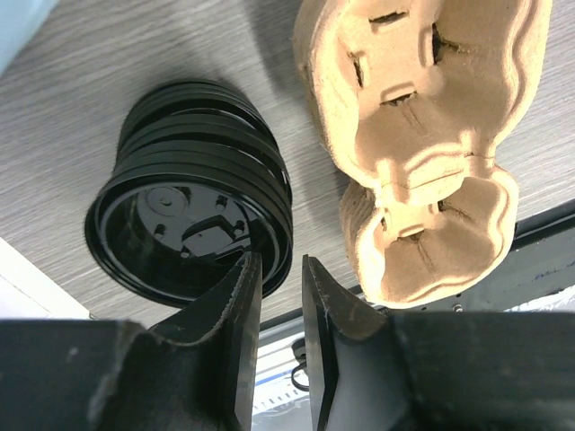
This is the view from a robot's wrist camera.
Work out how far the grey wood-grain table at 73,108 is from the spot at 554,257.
46.9 cm
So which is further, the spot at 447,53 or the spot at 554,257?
The spot at 554,257
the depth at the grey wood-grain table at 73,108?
20.5 cm
